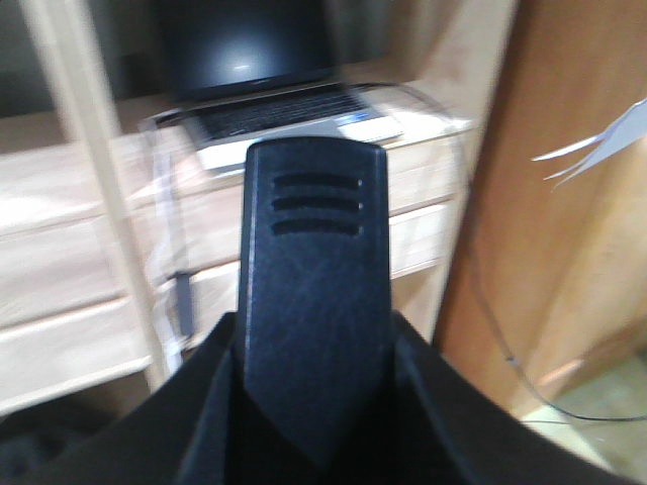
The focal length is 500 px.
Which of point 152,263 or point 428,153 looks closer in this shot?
point 152,263

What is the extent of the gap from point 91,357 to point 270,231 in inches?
25.07

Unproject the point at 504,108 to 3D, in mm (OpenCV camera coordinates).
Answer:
(354, -206, 919)

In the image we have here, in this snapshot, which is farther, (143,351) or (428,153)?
(428,153)

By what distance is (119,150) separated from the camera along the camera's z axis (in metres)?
0.585

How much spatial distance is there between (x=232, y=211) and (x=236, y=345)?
614 mm

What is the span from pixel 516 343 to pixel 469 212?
0.974 feet

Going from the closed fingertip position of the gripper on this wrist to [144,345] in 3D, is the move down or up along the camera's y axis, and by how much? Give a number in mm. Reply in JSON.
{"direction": "down", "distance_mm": 137}

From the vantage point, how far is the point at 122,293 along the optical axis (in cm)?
69.8

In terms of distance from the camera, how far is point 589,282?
0.939 meters

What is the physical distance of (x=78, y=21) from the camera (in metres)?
0.491

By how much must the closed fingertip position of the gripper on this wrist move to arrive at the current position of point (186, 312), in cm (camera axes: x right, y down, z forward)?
(-16.8, 9.3, 55.0)

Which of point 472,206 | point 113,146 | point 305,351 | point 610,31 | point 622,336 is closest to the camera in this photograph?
point 305,351

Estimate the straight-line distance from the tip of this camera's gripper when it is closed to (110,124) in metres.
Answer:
0.513

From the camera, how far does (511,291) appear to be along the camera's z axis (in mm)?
1037

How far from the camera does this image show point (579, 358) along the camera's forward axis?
1.178 m

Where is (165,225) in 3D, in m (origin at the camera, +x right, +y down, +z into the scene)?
(-0.193, 0.007, 0.660)

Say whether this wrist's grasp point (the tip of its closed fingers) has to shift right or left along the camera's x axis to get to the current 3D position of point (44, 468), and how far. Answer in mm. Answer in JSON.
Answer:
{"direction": "left", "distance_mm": 34}

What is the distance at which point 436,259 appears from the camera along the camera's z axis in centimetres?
98.2

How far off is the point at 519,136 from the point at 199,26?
0.585 m

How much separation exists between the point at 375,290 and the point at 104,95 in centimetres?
52.1

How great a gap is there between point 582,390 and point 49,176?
1.343 m

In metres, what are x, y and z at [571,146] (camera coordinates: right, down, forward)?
(0.413, -0.119, 0.798)

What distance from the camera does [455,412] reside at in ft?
0.243

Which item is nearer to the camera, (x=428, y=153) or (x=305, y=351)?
(x=305, y=351)

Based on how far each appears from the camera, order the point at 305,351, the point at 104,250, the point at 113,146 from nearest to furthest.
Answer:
the point at 305,351, the point at 113,146, the point at 104,250

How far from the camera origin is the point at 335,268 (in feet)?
0.340
